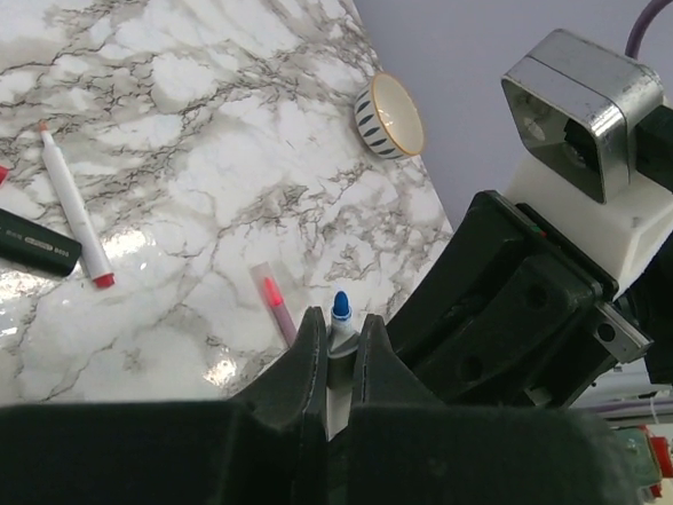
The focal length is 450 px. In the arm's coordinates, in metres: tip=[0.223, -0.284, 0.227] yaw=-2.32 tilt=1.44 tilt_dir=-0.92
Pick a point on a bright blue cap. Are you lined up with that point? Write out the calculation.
Bright blue cap: at (341, 313)
Going straight down, the gripper lands at: (88, 401)
Error right in the image ≈ -0.008 m, ignoring height (the point only appears right of the landing spot because of the viewpoint)
Error up in the image ≈ 0.000 m
Image right, in the arm's axes = (cos(yaw), sin(yaw)) = (cos(-2.32), sin(-2.32)) = (-0.681, -0.732)
Image up, in the arm's axes = (-sin(yaw), cos(yaw)) = (0.732, -0.681)
Move = error right · image right + error up · image up = -0.008 · (-0.681, -0.732) + 0.000 · (0.732, -0.681) = (0.005, 0.006) m
Target = tip + move = (0.223, -0.284) + (0.005, 0.006) = (0.228, -0.278) m
Distance to move = √(0.005² + 0.006²) = 0.008 m
Lined up (within 0.02 m)? 0.008 < 0.02, so yes
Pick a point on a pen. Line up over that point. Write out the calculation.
Pen: at (72, 203)
Going straight down, the gripper lands at: (88, 401)
Error right in the image ≈ -0.046 m
Error up in the image ≈ 0.114 m
Image right, in the arm's axes = (cos(yaw), sin(yaw)) = (cos(-2.32), sin(-2.32)) = (-0.681, -0.732)
Image up, in the arm's axes = (-sin(yaw), cos(yaw)) = (0.732, -0.681)
Move = error right · image right + error up · image up = -0.046 · (-0.681, -0.732) + 0.114 · (0.732, -0.681) = (0.115, -0.044) m
Target = tip + move = (0.223, -0.284) + (0.115, -0.044) = (0.338, -0.328) m
Distance to move = √(0.115² + (-0.044)²) = 0.123 m
Lined up to begin with (within 0.02 m)? 0.123 ≥ 0.02, so no
